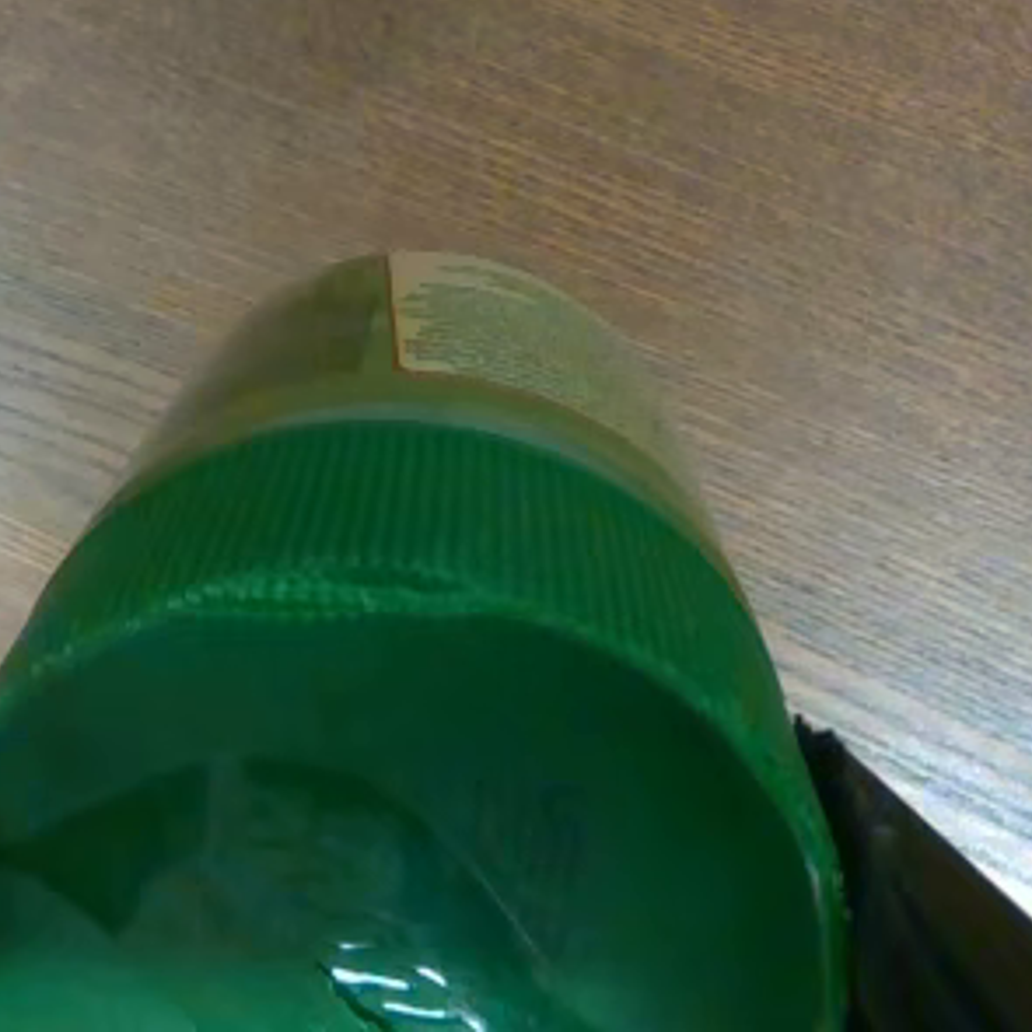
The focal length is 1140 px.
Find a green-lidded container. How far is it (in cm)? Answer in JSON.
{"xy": [376, 785], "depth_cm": 7.4}
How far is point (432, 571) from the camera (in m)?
0.070
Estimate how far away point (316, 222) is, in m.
0.242
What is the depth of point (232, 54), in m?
0.236
